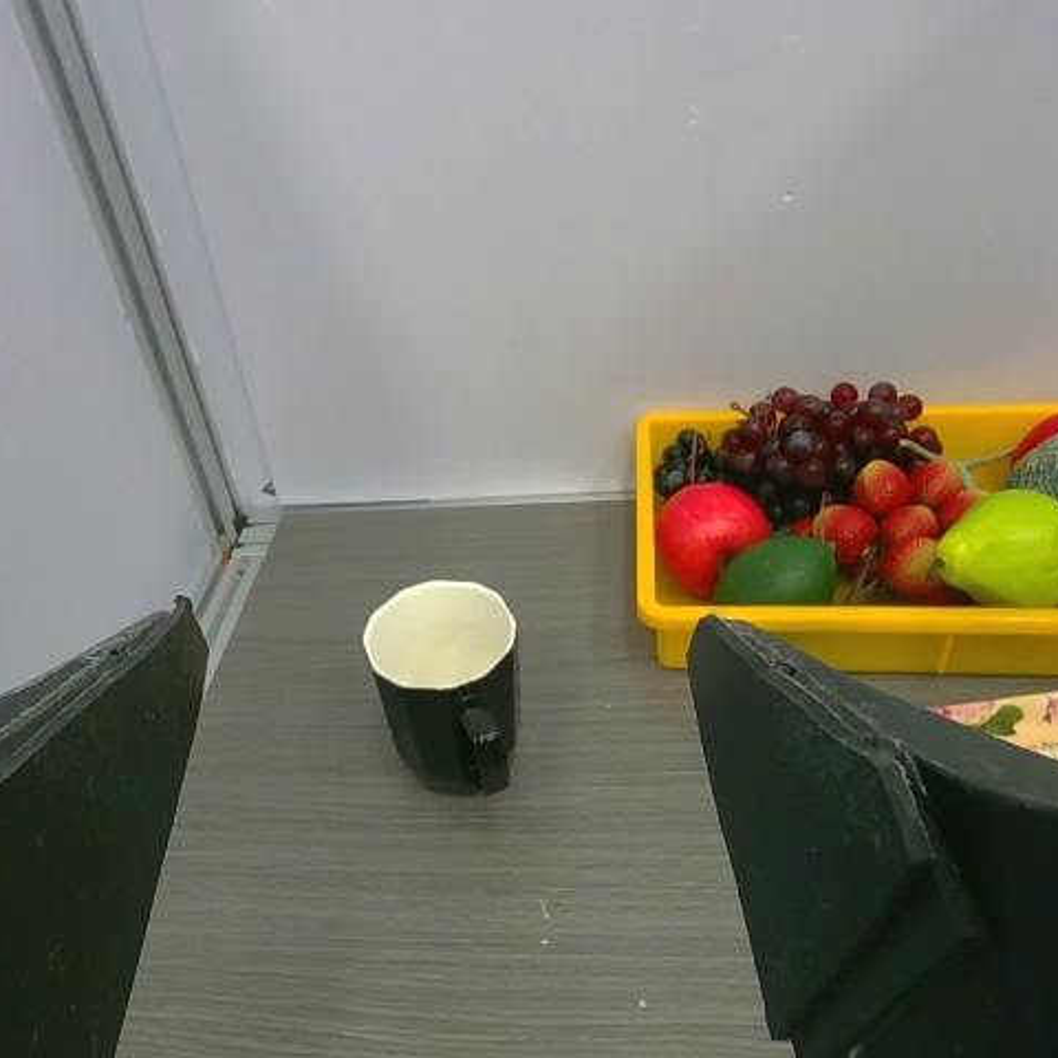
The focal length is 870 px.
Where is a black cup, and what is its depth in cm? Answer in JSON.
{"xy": [441, 640], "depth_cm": 51.1}
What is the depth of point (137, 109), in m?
0.605
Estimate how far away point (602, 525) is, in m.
0.708
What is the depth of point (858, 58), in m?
0.552
